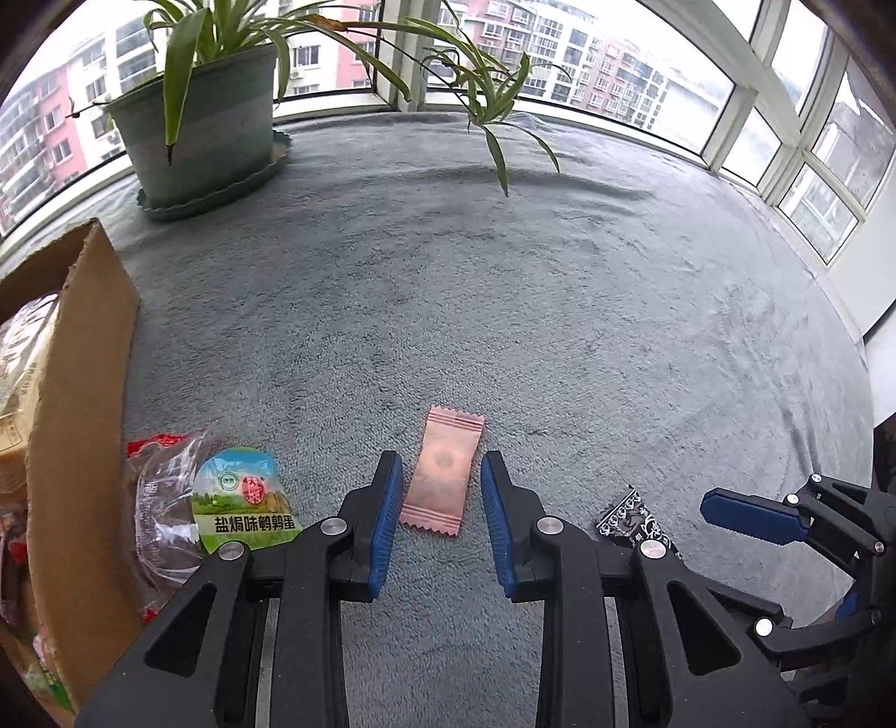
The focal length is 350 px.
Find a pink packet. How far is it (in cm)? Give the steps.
Position in the image: (443, 476)
Edge pixels: (416, 464), (469, 477)
Span in pixels = √((469 − 416)² + (477 − 464)²) = 55 px
Actual span ≈ 2.1 cm
Depth = focal length × actual span ÷ span in pixels = 350 × 2.1 ÷ 55 = 13.4 cm
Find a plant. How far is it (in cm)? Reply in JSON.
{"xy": [196, 129], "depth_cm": 13.8}
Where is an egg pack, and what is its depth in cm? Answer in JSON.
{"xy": [244, 499], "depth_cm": 9.2}
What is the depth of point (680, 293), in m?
0.22
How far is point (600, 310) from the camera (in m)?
0.19
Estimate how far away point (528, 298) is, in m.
0.18
